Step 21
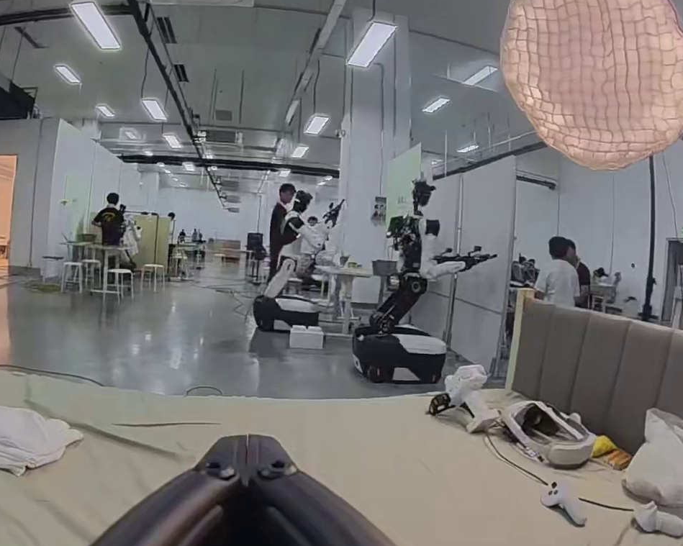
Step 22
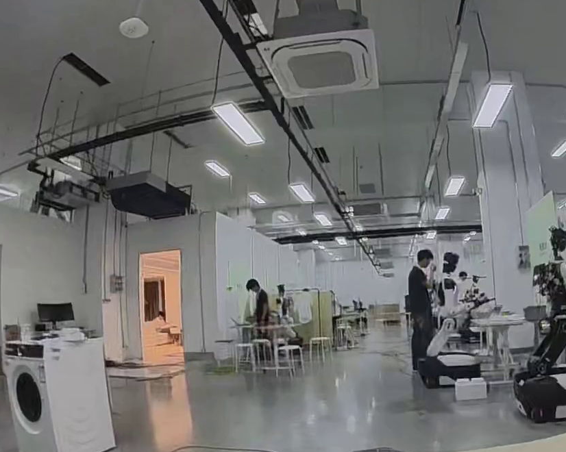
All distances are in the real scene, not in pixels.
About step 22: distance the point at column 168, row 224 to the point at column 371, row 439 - 22 feet
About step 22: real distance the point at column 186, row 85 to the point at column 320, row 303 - 16 feet
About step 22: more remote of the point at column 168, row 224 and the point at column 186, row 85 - The point at column 168, row 224
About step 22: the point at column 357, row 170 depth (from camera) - 31 feet
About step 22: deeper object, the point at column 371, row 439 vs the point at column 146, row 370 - The point at column 146, row 370
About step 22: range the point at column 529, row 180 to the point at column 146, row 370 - 25 feet
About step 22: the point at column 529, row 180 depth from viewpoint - 19 feet
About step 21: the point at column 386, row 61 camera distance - 22 feet
